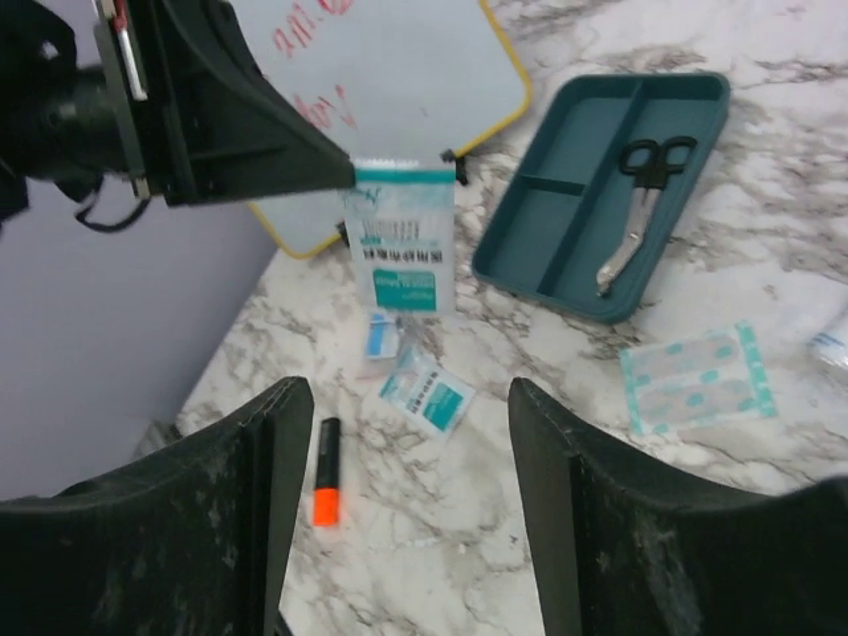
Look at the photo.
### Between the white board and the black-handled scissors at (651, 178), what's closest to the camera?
The black-handled scissors are in front.

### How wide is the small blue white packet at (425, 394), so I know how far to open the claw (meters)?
Looks like 0.057m.

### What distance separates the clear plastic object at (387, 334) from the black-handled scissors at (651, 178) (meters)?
0.282m

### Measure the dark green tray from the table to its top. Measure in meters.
I'd say 0.027m.

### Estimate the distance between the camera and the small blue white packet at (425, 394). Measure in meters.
Depth: 0.485m.

